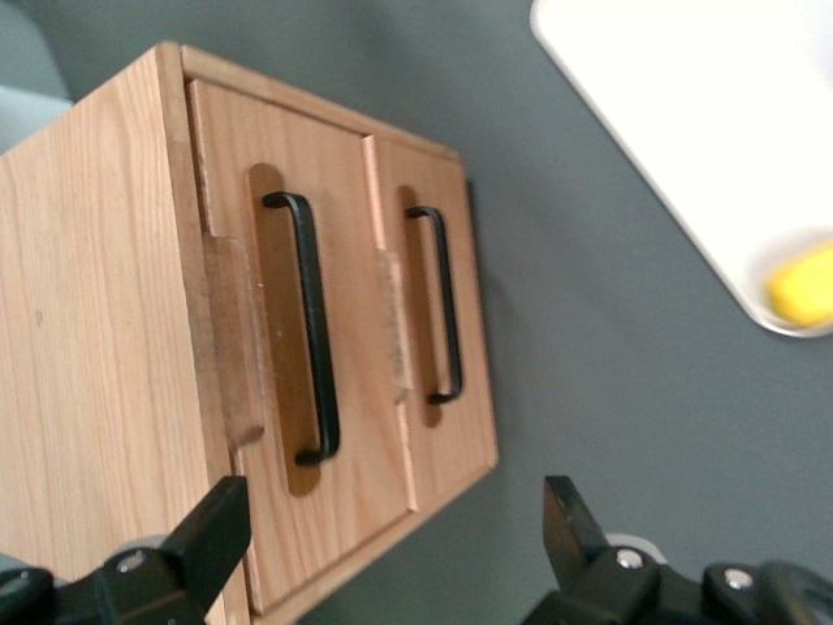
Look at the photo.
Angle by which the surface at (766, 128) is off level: 0 deg
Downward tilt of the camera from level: 55 deg
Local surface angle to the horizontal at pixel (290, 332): 88 deg
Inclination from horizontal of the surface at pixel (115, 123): 1 deg
